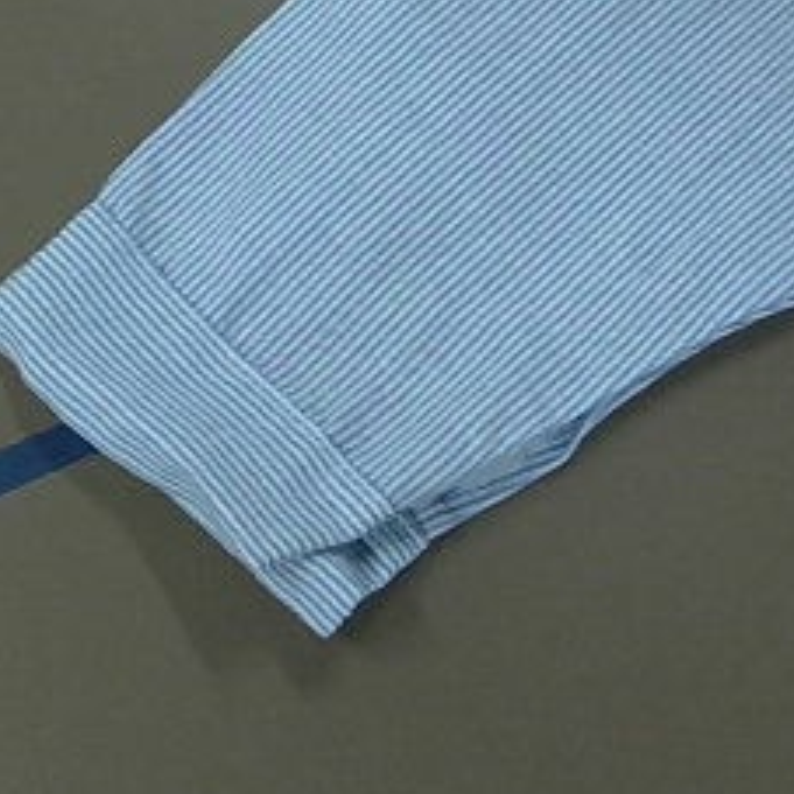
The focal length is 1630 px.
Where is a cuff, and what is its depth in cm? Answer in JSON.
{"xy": [92, 323], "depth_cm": 38.5}
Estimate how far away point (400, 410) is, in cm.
38.0
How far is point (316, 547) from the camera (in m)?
0.366
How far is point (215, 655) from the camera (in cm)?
36.9
